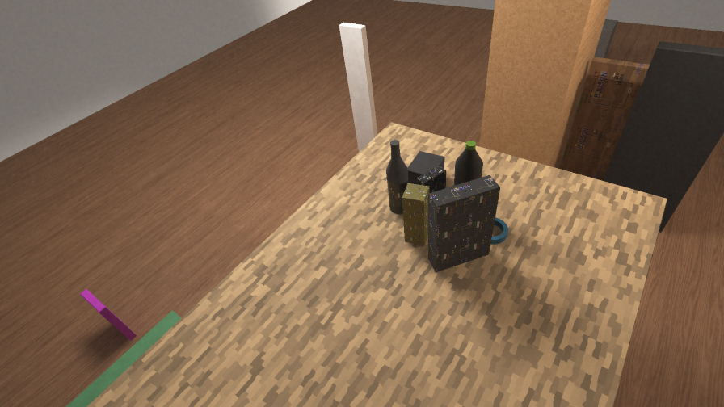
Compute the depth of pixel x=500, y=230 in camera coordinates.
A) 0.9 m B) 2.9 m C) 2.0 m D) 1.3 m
D)
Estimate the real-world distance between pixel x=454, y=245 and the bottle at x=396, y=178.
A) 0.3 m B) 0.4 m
A)
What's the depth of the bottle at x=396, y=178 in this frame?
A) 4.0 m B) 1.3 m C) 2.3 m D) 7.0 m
B)
